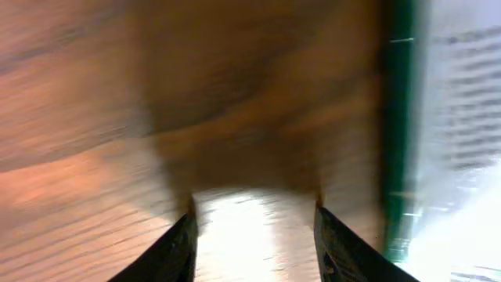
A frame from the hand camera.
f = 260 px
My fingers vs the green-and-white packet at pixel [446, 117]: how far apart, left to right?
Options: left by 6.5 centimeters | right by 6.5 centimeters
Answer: right by 6.5 centimeters
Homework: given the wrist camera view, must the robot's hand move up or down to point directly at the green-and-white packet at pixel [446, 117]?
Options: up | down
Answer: up
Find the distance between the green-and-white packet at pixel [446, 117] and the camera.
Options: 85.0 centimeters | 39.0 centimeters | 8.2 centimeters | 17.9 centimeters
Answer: 8.2 centimeters
